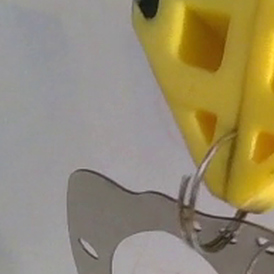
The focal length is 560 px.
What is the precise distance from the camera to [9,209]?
510 millimetres

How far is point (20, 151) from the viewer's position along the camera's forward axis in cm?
56.6

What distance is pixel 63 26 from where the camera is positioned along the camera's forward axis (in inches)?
28.77

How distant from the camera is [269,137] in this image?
3.65 inches

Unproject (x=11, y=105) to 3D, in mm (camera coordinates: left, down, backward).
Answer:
(126, -30, -620)

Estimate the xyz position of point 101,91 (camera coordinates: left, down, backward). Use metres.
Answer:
(0.035, -0.047, -0.627)

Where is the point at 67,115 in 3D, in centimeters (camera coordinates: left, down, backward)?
(6.8, -2.0, -60.0)

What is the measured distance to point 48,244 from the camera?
477 mm

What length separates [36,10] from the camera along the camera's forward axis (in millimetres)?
763

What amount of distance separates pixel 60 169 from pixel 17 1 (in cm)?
32.2

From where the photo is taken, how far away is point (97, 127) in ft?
1.913

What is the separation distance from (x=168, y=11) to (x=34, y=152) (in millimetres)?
474

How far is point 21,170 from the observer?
1.789 feet

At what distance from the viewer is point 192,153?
0.102 meters

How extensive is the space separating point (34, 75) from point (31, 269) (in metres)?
0.262
